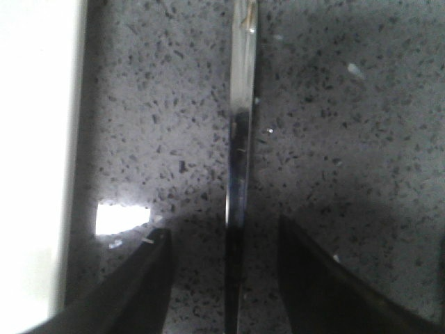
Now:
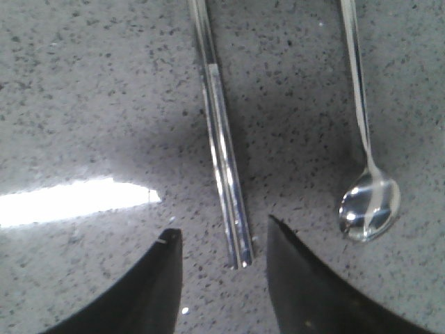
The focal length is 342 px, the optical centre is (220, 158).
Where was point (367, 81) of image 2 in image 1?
out of view
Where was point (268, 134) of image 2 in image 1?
out of view
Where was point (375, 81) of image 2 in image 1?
out of view
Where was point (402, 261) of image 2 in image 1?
out of view
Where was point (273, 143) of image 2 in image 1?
out of view
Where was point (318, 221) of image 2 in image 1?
out of view
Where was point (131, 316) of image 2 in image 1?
on the gripper
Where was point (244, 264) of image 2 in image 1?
out of view
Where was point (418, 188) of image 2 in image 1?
out of view
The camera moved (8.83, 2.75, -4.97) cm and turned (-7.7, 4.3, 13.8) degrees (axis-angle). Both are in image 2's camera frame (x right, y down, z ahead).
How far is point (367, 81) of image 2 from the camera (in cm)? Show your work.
In image 1: out of view, so can't triangulate
Depth by eye ≈ 19.2 cm
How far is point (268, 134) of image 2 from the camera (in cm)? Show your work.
In image 1: out of view, so can't triangulate
Depth by eye ≈ 19.1 cm
